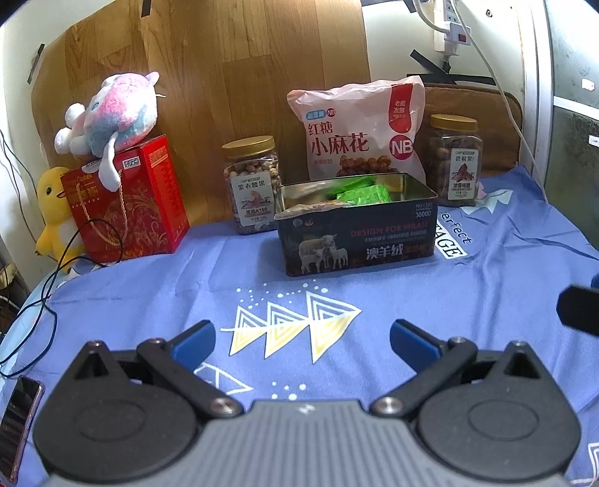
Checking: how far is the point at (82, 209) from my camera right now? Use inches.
Maybe 15.0 inches.
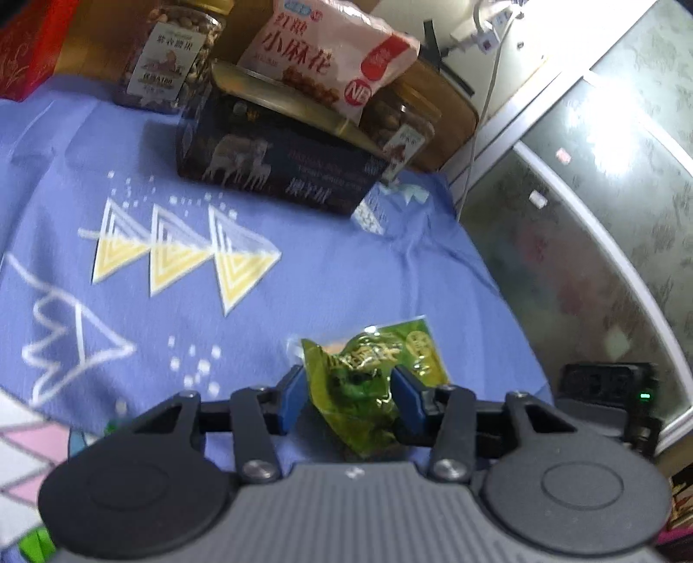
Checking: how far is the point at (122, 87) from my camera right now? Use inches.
Maybe 8.8 inches.
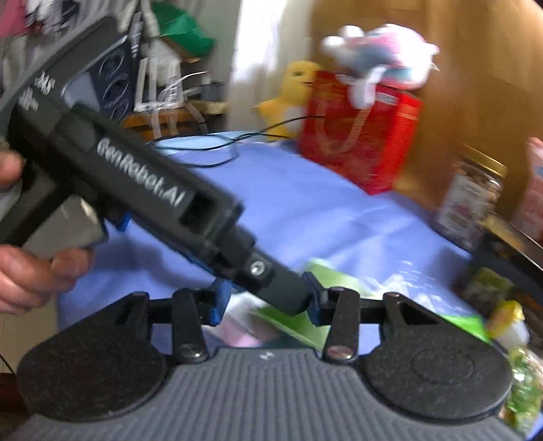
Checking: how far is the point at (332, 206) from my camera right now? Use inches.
Maybe 13.5 inches.
